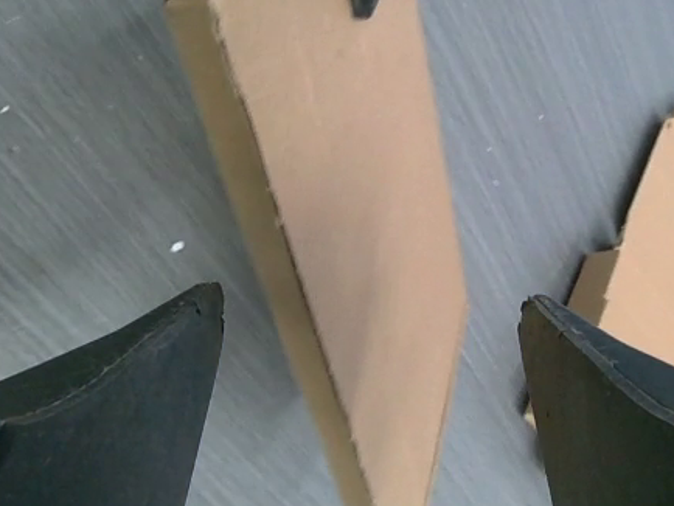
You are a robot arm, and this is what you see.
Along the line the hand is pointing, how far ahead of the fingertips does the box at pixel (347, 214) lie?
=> 30 millimeters more.
